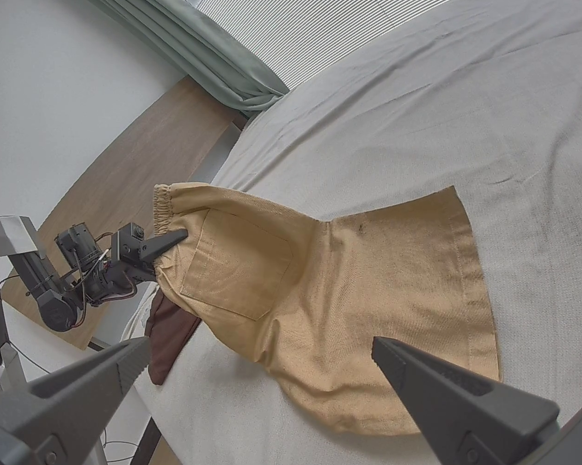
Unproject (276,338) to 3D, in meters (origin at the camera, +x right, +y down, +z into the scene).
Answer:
(-0.016, 0.132, 0.285)

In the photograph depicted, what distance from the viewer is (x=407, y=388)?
0.241ft

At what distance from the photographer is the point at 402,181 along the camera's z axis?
13.12 inches

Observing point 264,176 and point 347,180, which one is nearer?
point 347,180

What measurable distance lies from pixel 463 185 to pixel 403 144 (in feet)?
0.475

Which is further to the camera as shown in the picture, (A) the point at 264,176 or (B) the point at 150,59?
(B) the point at 150,59

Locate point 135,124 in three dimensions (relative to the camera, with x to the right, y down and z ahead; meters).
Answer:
(-0.730, -0.516, 0.924)

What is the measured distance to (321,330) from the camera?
280mm

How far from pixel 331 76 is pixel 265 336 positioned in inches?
38.96

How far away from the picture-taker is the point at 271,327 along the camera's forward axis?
30.1cm

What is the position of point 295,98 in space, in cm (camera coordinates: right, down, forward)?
(3.1, -62.7, 102.7)

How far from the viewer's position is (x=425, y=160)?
323mm

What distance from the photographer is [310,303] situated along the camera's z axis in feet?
1.013

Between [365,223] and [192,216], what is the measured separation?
0.232m

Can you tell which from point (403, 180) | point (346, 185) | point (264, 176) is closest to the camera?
point (403, 180)

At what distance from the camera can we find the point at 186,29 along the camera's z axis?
36.18 inches

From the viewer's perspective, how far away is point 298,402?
22.4 centimetres

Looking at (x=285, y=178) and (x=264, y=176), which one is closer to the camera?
(x=285, y=178)

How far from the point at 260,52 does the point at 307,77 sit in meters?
0.296

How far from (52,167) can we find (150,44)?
35.94 inches

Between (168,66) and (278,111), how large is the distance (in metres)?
0.742

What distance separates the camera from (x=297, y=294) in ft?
1.080

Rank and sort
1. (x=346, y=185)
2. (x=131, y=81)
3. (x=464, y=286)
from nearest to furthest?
(x=464, y=286) < (x=346, y=185) < (x=131, y=81)
